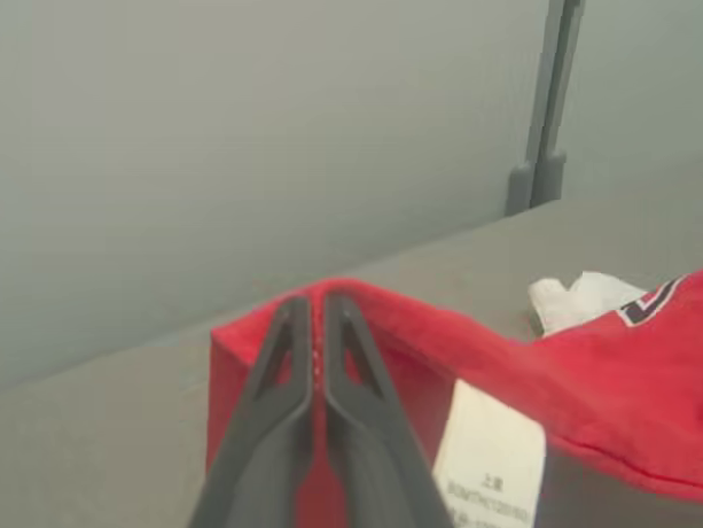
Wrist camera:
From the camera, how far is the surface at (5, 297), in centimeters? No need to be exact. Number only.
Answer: 67
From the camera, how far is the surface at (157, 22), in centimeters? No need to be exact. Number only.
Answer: 56
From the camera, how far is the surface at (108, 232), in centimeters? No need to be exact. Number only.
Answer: 68
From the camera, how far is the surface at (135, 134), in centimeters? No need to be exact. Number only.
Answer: 62
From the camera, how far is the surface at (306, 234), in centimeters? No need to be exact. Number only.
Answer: 81
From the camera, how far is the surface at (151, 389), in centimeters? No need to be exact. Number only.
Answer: 45
